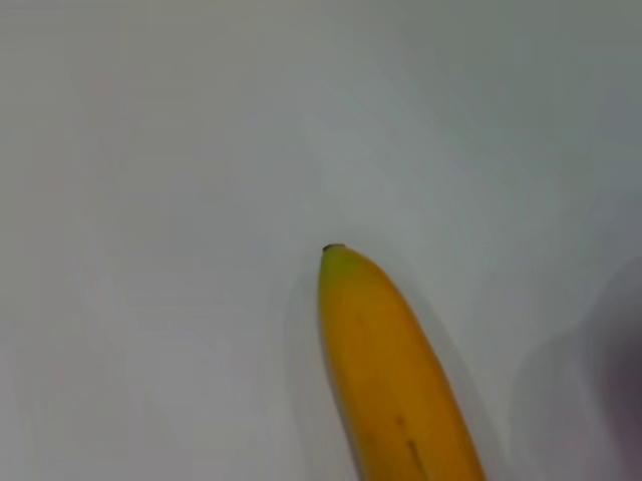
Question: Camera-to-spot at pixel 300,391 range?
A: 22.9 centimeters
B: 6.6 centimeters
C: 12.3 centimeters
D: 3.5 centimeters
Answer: A

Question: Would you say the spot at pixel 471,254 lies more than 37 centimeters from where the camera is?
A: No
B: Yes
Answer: A

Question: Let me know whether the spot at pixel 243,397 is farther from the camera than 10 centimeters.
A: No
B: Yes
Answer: B

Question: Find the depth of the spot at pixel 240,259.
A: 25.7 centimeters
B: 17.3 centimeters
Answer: A

